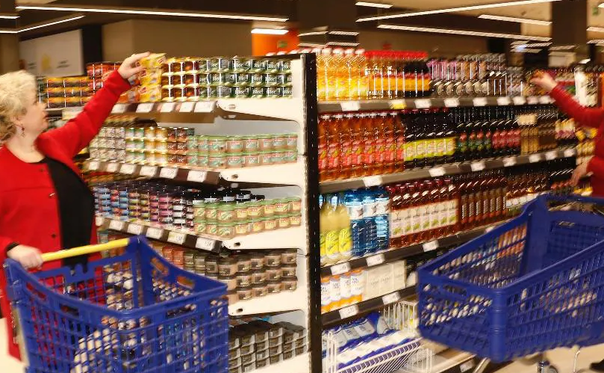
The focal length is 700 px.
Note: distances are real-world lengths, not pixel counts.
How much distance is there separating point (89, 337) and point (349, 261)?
1.63 m

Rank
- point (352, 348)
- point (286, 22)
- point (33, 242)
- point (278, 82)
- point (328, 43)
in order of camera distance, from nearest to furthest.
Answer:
point (33, 242) → point (278, 82) → point (352, 348) → point (328, 43) → point (286, 22)

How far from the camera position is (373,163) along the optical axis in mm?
3728

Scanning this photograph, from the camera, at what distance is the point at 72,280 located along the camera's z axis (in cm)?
259

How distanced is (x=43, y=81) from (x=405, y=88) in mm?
3305

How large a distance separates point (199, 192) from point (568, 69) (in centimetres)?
366

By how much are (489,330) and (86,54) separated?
14.7m

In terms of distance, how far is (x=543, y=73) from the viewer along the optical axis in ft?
14.2

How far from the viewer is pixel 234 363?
3.10 meters

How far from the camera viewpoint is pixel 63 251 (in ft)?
7.98

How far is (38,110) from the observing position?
2677 millimetres

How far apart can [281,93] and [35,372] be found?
1615 mm

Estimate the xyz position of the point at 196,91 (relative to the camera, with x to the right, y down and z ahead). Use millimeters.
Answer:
(-498, -448, 3264)

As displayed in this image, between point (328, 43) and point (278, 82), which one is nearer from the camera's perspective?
point (278, 82)

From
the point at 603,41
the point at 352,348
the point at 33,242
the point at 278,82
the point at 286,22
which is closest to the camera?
the point at 33,242

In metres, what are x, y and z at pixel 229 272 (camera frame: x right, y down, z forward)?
(-0.32, 0.38, 3.09)

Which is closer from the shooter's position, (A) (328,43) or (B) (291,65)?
(B) (291,65)

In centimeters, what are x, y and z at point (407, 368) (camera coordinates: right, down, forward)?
(60, 103, 402)

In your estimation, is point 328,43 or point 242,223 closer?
point 242,223

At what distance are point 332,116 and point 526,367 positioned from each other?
6.81 ft

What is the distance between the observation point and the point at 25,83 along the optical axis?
8.84 ft

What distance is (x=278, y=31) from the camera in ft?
59.7

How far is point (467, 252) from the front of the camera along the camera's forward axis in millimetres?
3390
